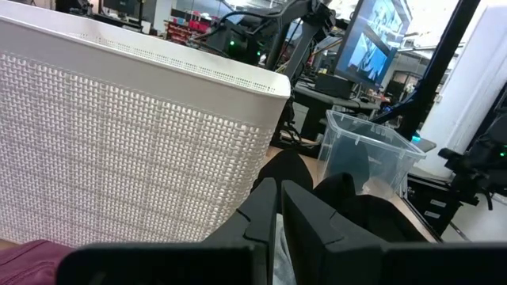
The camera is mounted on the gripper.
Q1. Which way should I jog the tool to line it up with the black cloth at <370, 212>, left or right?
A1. right

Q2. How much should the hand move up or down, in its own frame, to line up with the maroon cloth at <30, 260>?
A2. down by 114 millimetres

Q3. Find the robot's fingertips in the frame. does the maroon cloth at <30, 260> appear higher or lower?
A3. lower

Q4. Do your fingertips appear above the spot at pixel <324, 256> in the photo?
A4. yes

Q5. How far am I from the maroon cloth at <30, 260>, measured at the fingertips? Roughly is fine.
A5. 246 millimetres

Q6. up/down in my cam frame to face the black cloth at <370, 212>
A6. down

